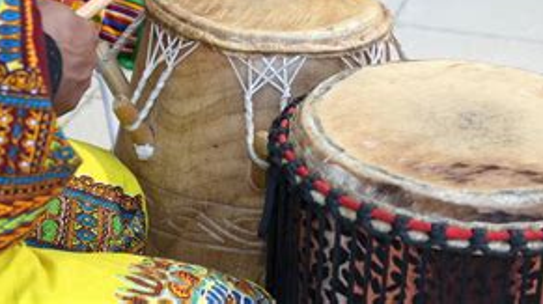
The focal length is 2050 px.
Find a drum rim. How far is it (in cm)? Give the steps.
Position in the image: (271, 38)
Endpoints: (148, 15), (392, 34)
Span in pixels = √((392 - 148)² + (34 - 15)²) = 245 px
Physical span ≈ 27.7 cm
Depth = focal length · physical span / span in pixels = 2050 · 27.7 / 245 = 231.8 cm
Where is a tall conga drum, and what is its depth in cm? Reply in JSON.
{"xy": [232, 96], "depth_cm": 233.2}
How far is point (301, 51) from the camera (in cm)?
230.4
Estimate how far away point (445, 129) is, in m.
2.090
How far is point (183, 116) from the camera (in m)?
2.367
